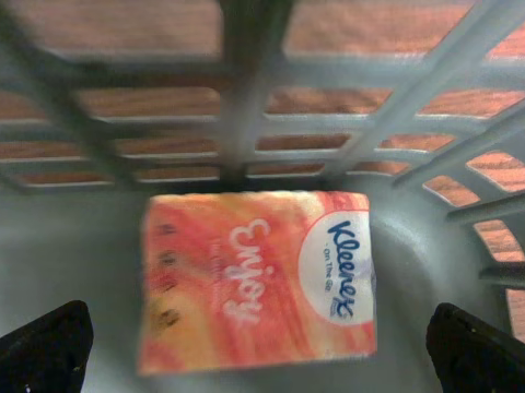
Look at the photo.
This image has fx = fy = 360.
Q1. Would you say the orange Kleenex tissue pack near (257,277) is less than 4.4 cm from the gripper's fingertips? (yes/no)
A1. Yes.

